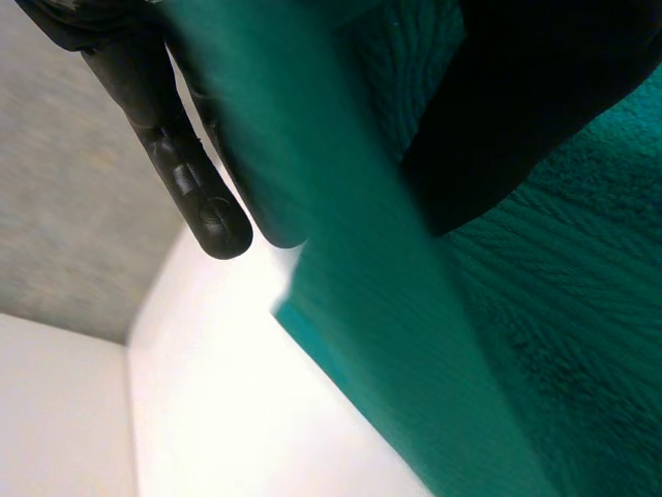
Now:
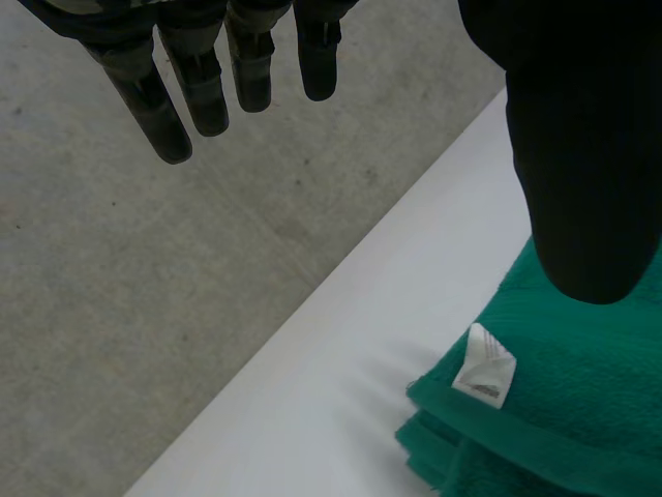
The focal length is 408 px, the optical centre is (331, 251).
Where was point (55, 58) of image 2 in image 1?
out of view
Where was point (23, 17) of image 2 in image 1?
out of view
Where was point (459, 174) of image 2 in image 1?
out of view
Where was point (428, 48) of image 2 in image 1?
out of view
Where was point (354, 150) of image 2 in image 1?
out of view
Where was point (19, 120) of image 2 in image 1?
out of view
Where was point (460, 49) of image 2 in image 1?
out of view
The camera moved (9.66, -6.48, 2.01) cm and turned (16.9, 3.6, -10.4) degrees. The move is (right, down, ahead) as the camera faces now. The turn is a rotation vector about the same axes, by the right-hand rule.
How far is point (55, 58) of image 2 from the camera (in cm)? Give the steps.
Match in image 1: out of view, so can't triangulate
Depth ≈ 57.3 cm
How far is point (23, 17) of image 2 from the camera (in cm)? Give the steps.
Match in image 1: out of view, so can't triangulate
Depth ≈ 56.0 cm
